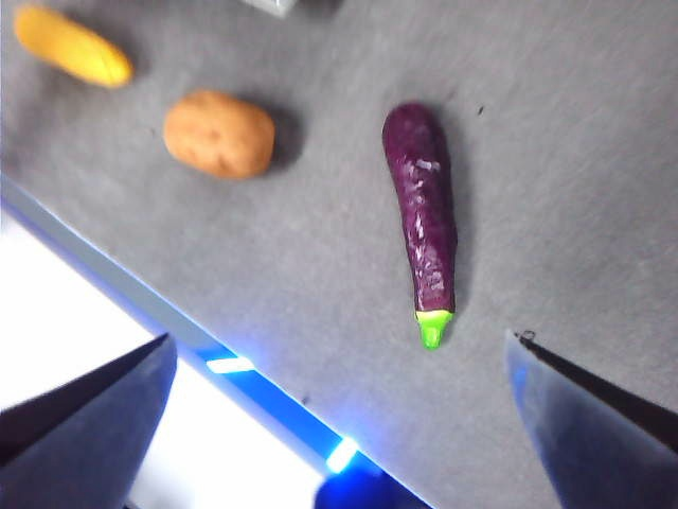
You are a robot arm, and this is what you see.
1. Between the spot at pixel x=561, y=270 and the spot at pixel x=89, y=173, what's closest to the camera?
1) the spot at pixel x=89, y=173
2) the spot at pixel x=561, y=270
2) the spot at pixel x=561, y=270
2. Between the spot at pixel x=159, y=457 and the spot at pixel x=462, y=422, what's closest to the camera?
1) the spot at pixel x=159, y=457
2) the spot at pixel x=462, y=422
2) the spot at pixel x=462, y=422
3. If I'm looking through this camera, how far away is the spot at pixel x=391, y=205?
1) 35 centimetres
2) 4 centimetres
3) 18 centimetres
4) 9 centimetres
1) 35 centimetres
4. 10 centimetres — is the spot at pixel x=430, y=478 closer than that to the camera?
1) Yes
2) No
2) No
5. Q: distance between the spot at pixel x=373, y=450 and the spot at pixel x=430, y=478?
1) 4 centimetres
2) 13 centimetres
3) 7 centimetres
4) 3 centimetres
1) 4 centimetres
